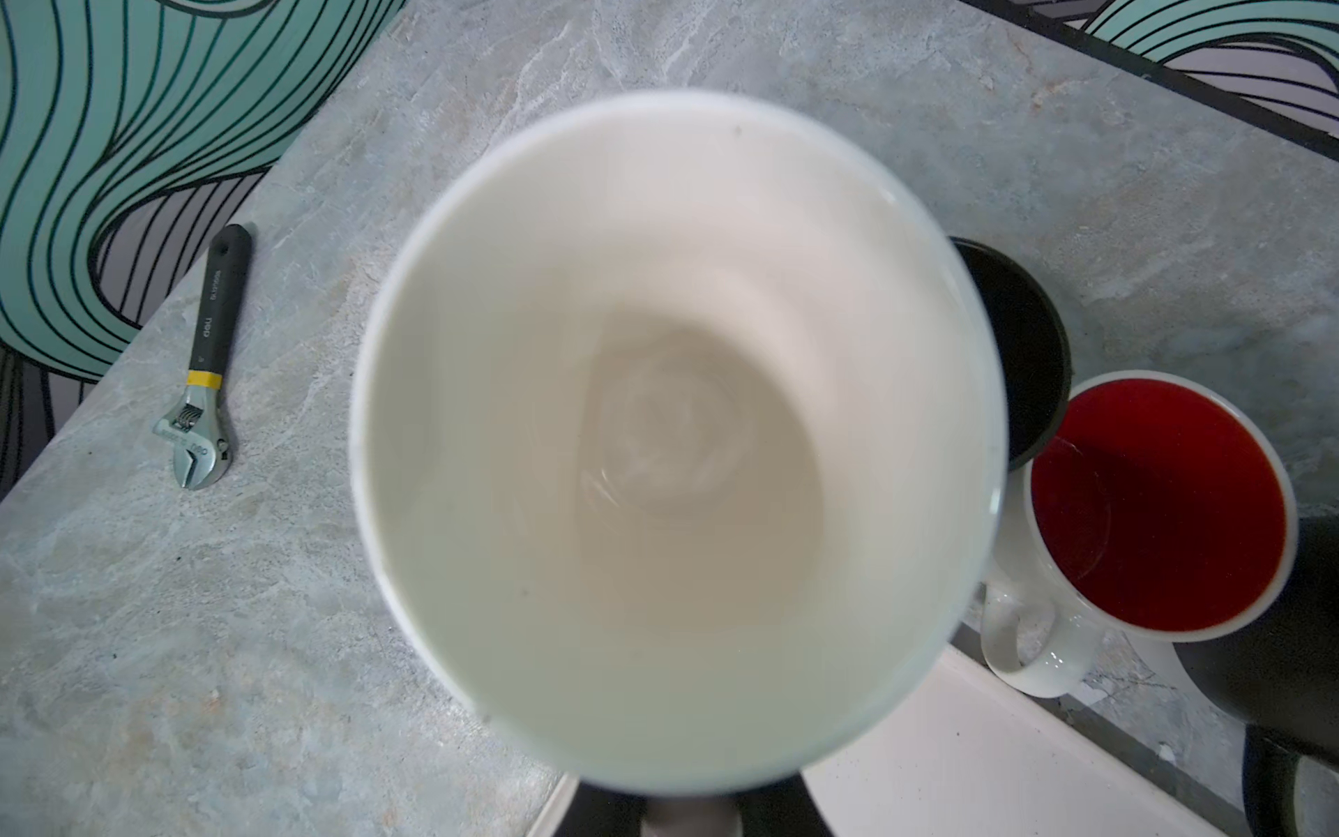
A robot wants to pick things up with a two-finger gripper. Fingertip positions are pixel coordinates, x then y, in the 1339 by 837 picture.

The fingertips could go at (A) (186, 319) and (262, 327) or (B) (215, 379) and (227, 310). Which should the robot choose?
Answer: A

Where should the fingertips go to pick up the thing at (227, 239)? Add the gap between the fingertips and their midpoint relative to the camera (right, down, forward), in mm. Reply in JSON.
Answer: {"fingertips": [[185, 349], [253, 344]], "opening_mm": 46, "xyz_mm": [-294, -38, 295]}

